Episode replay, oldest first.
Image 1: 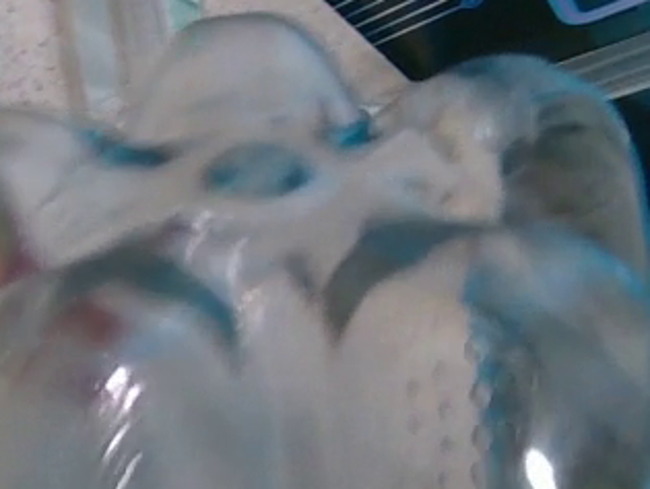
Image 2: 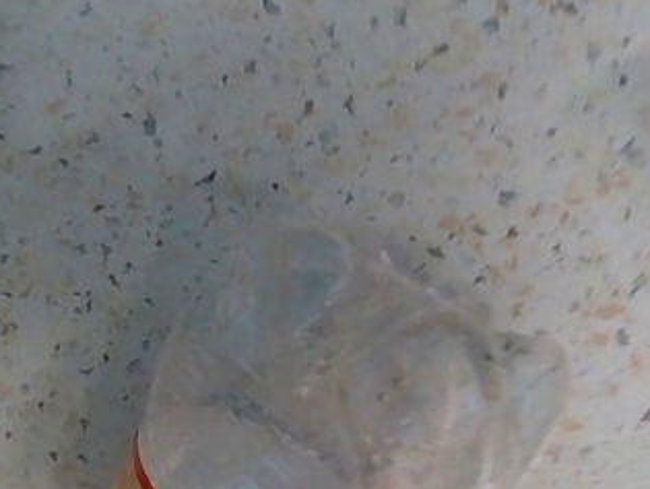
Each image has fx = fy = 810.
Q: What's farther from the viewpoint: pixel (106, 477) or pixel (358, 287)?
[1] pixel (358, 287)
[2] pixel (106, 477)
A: 2
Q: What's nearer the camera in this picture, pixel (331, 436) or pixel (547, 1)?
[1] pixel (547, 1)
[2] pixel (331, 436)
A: 2
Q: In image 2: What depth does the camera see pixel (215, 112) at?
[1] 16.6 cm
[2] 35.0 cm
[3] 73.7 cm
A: 1
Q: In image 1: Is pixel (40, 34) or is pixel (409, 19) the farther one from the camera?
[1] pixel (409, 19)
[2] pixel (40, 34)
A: 1
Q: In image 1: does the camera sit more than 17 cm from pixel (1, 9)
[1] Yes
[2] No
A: 1
